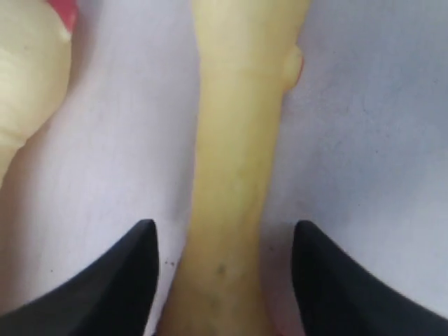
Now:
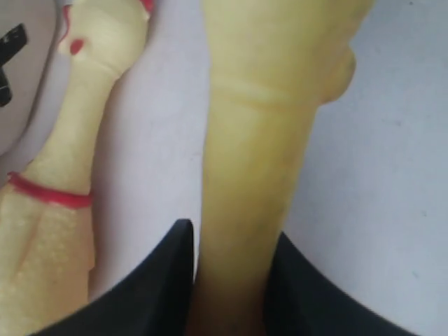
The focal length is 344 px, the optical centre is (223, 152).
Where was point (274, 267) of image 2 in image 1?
on the gripper
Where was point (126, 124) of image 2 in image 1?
[44, 220]
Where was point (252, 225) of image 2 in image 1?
moved
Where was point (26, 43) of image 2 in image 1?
out of view
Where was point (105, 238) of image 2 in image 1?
out of view
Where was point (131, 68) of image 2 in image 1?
[50, 126]
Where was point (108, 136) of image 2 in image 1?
[16, 244]
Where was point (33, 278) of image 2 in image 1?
out of view
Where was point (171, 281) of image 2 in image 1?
on the gripper
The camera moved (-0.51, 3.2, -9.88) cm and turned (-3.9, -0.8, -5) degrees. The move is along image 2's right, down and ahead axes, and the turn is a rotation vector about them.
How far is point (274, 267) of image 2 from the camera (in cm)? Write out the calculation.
Same point in image 1: it moves with the camera, so can't triangulate
Estimated depth ≈ 8.9 cm
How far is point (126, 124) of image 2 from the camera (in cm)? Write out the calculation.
Same point in image 1: (44, 220)
Lens distortion: small
Corrected for the turn = (44, 220) rotated by (3.9, 0.8, 5) degrees = (48, 180)
Disparity in x = 48 - 126 = -78 px
Pixels from centre = 48 - 223 = -175 px
Depth = (focal length * move right - pixels from centre * move ahead) / disparity = (344 * (-0.51) - (-175) * (-9.88)) / (-78) = (-175.44 - 1729) / (-78) = -1904.44 / (-78) = 24.4 cm
